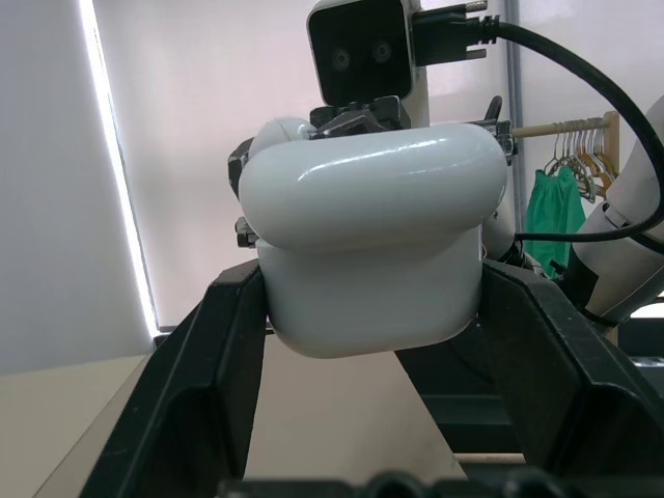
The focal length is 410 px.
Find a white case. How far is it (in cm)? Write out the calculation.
Pixel: (374, 239)
Opposite edges: (258, 237), (480, 243)
Span in the image = √((480 − 258)² + (243 − 237)²) = 222 px
Actual span ≈ 4.7 cm
Depth = focal length × actual span ÷ span in the image = 410 × 4.7 ÷ 222 = 8.7 cm
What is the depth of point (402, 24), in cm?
15.7
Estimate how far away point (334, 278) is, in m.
0.09
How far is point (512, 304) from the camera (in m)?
0.08
